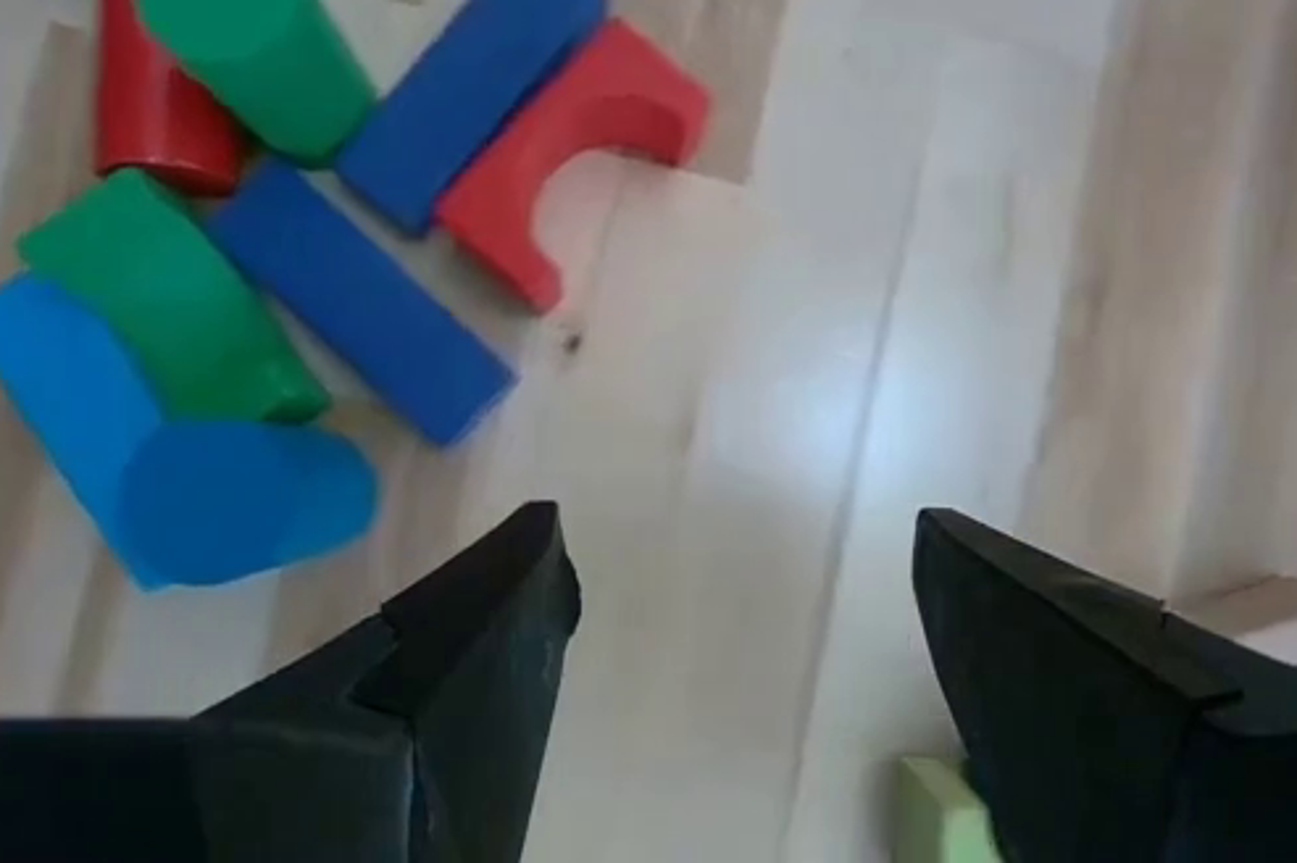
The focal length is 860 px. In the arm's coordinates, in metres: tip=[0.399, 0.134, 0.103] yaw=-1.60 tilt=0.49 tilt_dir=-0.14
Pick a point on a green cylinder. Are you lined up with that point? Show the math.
Green cylinder: pixel (230, 9)
Where the gripper would land: (687, 527)
Error right in the image: about -0.088 m
Error up in the image: about 0.092 m
Image right, in the arm's axes = (cos(yaw), sin(yaw)) = (cos(-1.60), sin(-1.60)) = (-0.029, -1.000)
Image up, in the arm's axes = (-sin(yaw), cos(yaw)) = (1.000, -0.029)
Move = error right * image right + error up * image up = -0.088 * (-0.029, -1.000) + 0.092 * (1.000, -0.029) = (0.095, 0.085) m
Goal = tip + move = (0.399, 0.134) + (0.095, 0.085) = (0.494, 0.219) m
Distance to move = sqrt(0.095^2 + 0.085^2) = 0.127 m
Lined up (within 0.02 m)? 0.127 >= 0.02, so no
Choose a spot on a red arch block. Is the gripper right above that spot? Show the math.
Red arch block: pixel (622, 101)
Where the gripper would land: (687, 527)
Error right in the image: about -0.018 m
Error up in the image: about 0.094 m
Image right, in the arm's axes = (cos(yaw), sin(yaw)) = (cos(-1.60), sin(-1.60)) = (-0.029, -1.000)
Image up, in the arm's axes = (-sin(yaw), cos(yaw)) = (1.000, -0.029)
Move = error right * image right + error up * image up = -0.018 * (-0.029, -1.000) + 0.094 * (1.000, -0.029) = (0.095, 0.015) m
Goal = tip + move = (0.399, 0.134) + (0.095, 0.015) = (0.494, 0.149) m
Distance to move = sqrt(0.095^2 + 0.015^2) = 0.096 m
Lined up (within 0.02 m)? 0.096 >= 0.02, so no
